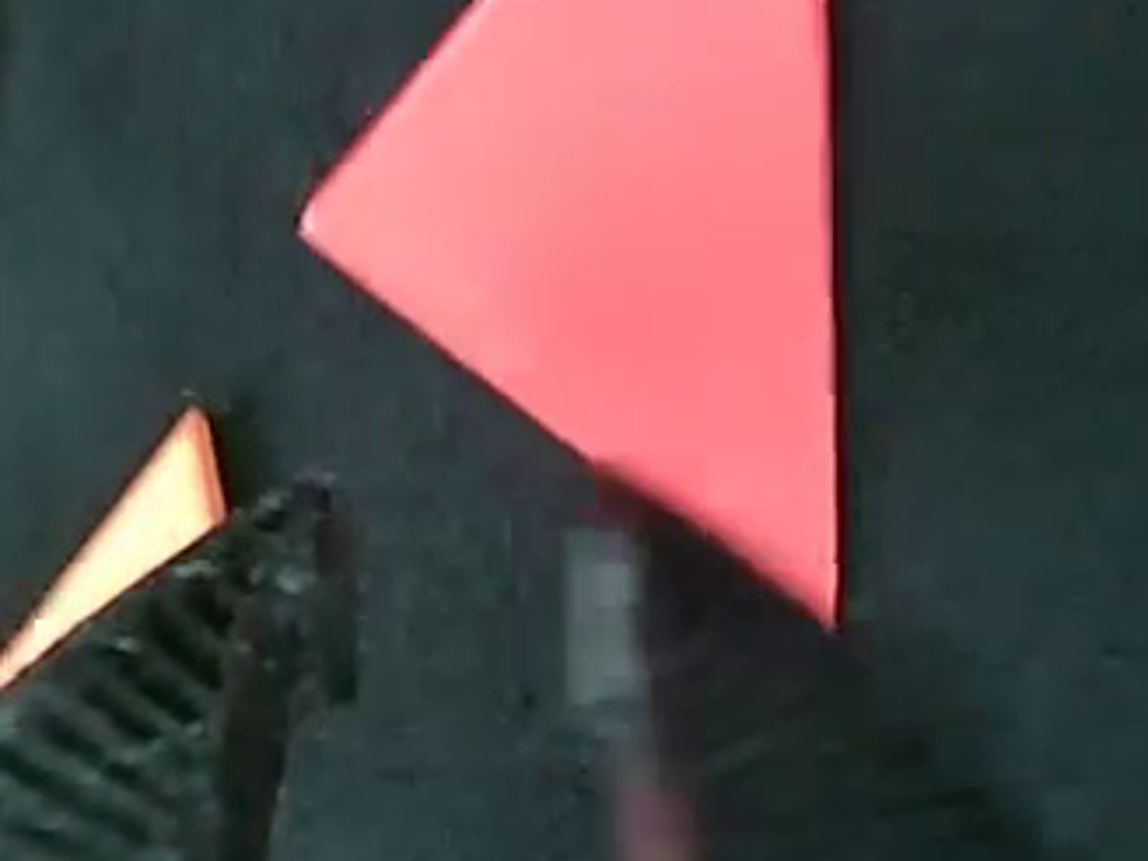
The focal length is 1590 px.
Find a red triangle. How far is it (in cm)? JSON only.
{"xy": [589, 197], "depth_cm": 15.3}
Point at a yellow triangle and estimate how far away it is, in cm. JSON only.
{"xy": [176, 498], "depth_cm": 15.3}
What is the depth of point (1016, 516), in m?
0.165
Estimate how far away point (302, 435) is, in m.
0.161
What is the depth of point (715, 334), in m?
0.157
